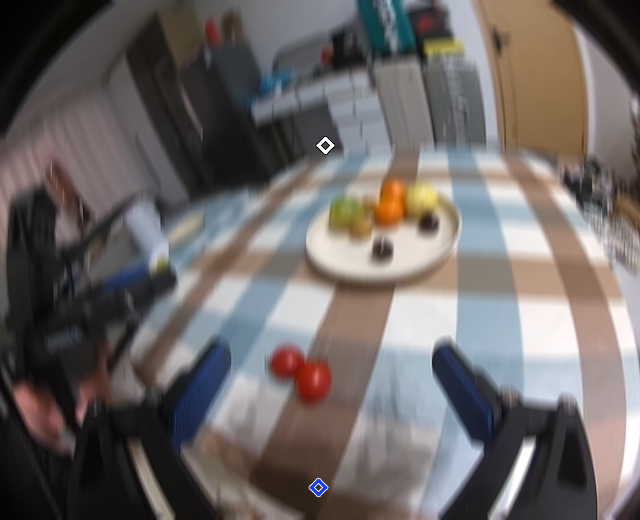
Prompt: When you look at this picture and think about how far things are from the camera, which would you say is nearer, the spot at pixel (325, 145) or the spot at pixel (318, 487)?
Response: spot at pixel (318, 487)

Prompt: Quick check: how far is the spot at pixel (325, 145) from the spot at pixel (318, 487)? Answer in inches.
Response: 98.5

